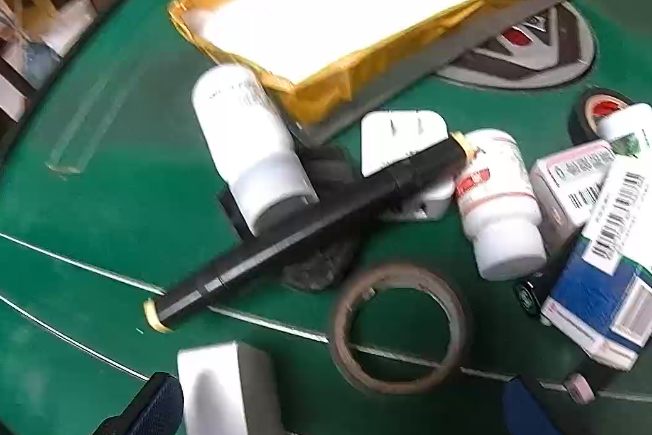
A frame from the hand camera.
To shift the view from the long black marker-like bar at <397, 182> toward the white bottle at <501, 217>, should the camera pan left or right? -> right
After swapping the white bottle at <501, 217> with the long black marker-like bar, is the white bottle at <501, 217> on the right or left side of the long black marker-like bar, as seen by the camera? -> left
